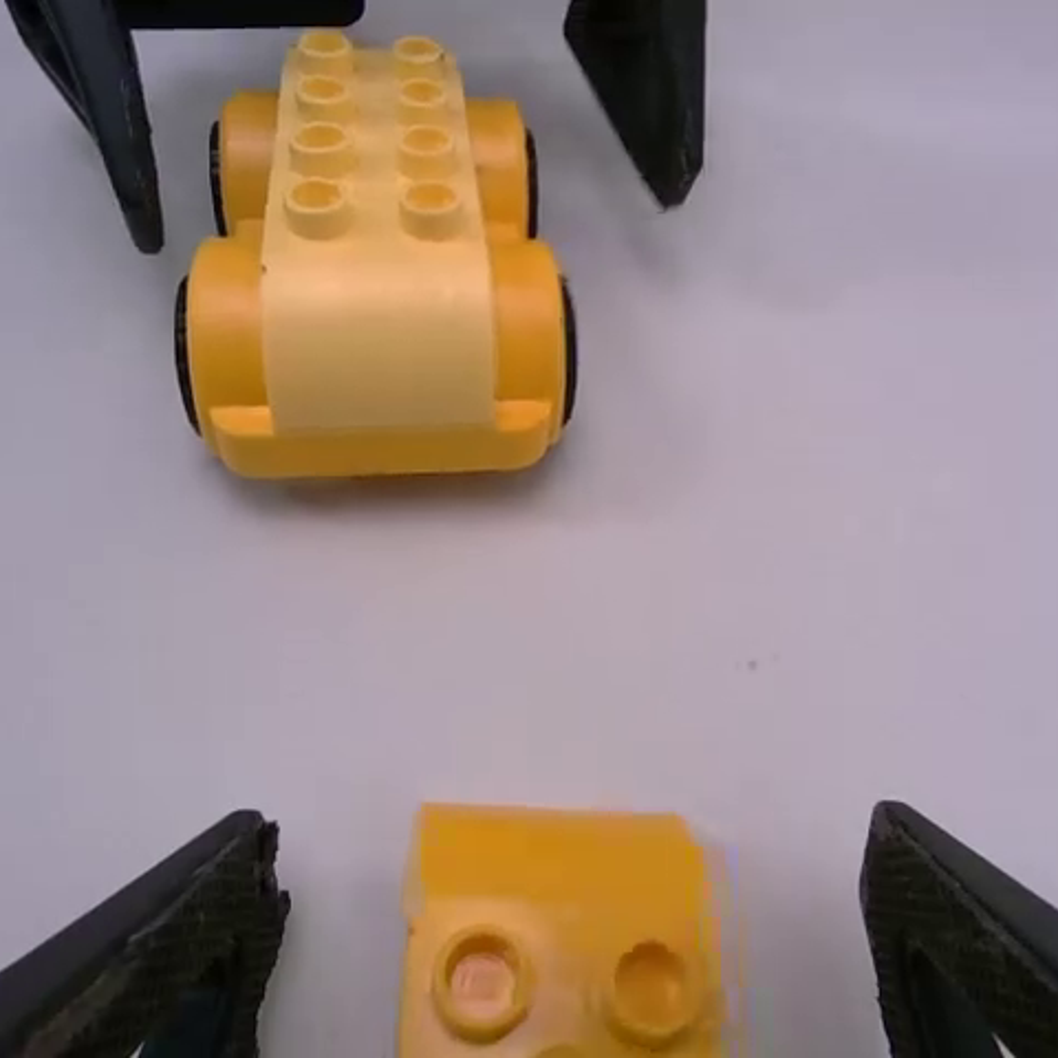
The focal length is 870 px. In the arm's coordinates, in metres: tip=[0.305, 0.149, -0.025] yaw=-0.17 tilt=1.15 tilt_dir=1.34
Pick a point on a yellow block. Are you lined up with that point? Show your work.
Yellow block: pixel (565, 926)
Spot straight below the gripper: (571, 856)
Offset right in the picture ~ -0.002 m
Offset up in the picture ~ -0.008 m
Picture right, in the arm's axes = (cos(yaw), sin(yaw)) = (cos(-0.17), sin(-0.17)) = (0.986, -0.169)
Picture up, in the arm's axes = (-sin(yaw), cos(yaw)) = (0.169, 0.986)
Move = offset right * picture right + offset up * picture up = -0.002 * (0.986, -0.169) + (-0.008) * (0.169, 0.986) = (-0.003, -0.008) m
Goal = tip + move = (0.305, 0.149) + (-0.003, -0.008) = (0.302, 0.141) m
Distance to move = sqrt((-0.003)**2 + (-0.008)**2) = 0.009 m
Lined up (within 0.02 m)? 0.009 < 0.02, so yes
